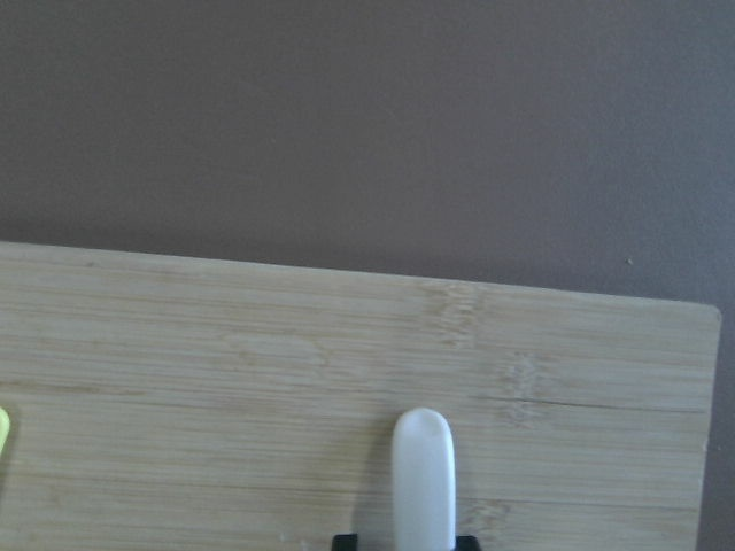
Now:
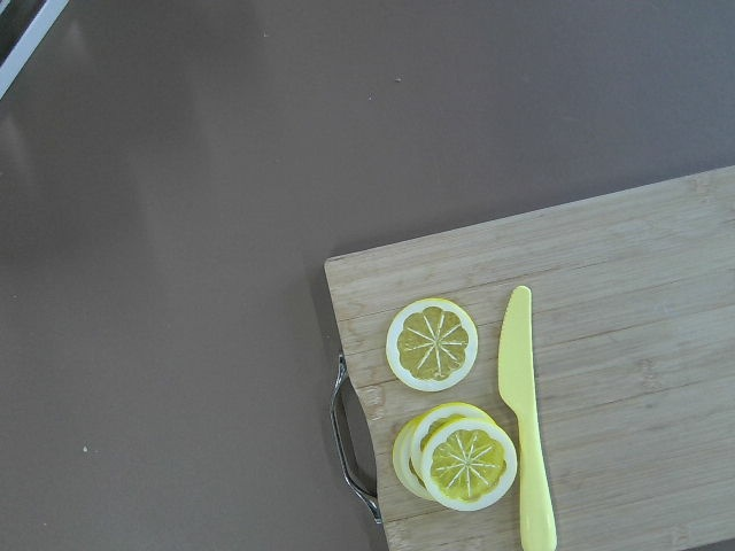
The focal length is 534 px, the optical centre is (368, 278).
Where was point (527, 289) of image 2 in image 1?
[4, 417]
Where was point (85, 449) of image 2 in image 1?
out of view
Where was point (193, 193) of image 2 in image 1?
out of view
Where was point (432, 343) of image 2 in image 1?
out of view
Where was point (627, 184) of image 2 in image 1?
[329, 257]
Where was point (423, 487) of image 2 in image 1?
out of view
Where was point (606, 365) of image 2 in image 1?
out of view
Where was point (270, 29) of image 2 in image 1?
out of view
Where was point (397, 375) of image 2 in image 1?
out of view
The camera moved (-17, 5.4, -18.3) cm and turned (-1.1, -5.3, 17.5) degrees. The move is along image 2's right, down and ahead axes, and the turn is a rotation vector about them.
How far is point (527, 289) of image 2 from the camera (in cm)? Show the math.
Match in image 1: (4, 417)
Lens distortion: small
Corrected for the turn = (4, 417) rotated by (1.1, 5.3, -17.5) degrees = (126, 489)
Disparity in x = 126 - 527 = -401 px
Pixels from centre = 126 - 368 = -242 px
Depth = (focal length × move right - pixels from centre × move ahead) / disparity = (534 × (-17) - (-242) × (-18.3)) / (-401) = (-9078 - 4428.6) / (-401) = -13506.6 / (-401) = 33.7 cm
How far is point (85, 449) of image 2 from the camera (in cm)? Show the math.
Match in image 1: out of view, so can't triangulate
Estimated depth ≈ 35.7 cm
